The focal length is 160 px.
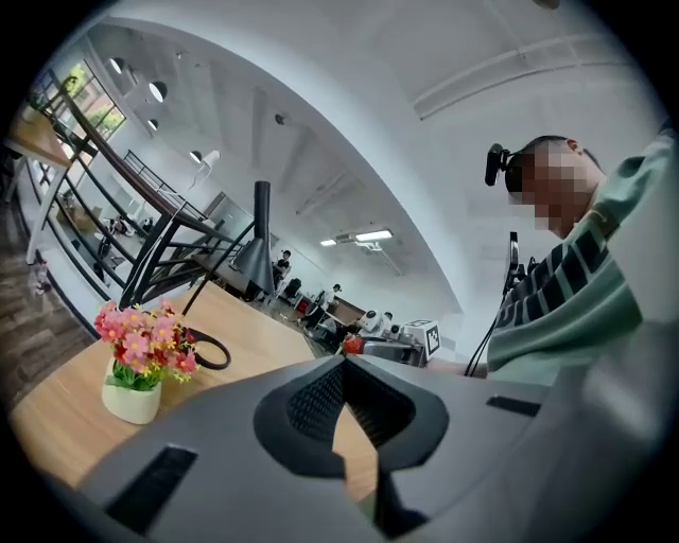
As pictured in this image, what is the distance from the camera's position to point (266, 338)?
779mm

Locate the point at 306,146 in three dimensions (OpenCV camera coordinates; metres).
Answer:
(-0.831, -2.904, 3.030)

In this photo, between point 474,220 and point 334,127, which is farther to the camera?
point 474,220

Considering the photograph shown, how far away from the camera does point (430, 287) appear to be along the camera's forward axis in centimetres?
349.6

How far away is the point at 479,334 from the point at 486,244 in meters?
1.565

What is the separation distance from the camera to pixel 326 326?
4251 mm

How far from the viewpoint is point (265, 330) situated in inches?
34.09

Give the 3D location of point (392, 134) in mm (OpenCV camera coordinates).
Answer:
(493, -1407, 1263)

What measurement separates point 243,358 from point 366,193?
11.650 feet

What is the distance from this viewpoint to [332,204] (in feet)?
14.249

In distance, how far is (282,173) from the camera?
4.479 metres

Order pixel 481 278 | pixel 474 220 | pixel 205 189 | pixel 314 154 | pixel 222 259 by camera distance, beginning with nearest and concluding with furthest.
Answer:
pixel 222 259, pixel 474 220, pixel 481 278, pixel 314 154, pixel 205 189

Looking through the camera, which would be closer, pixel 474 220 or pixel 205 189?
pixel 474 220

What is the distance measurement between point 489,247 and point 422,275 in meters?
1.771

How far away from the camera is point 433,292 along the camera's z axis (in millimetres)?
3378

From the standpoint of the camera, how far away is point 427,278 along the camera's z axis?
3.680 metres

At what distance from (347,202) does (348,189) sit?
1.485 ft

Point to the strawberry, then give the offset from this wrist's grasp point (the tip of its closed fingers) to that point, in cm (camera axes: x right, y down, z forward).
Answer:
(350,345), offset (0.5, 6.4, 14.2)
